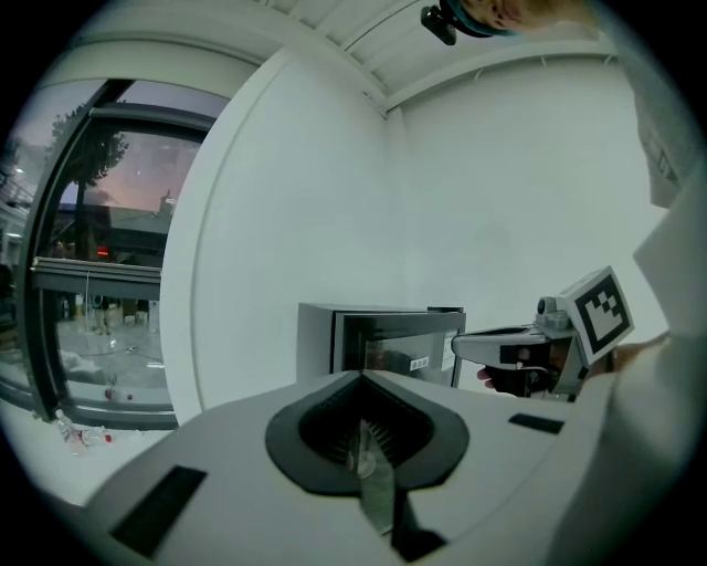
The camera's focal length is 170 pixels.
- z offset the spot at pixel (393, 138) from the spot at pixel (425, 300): 0.15 meters.
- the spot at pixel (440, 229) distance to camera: 0.83 meters.
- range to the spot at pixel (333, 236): 0.71 meters.
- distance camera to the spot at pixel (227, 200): 0.43 meters.
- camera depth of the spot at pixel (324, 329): 0.31 meters.
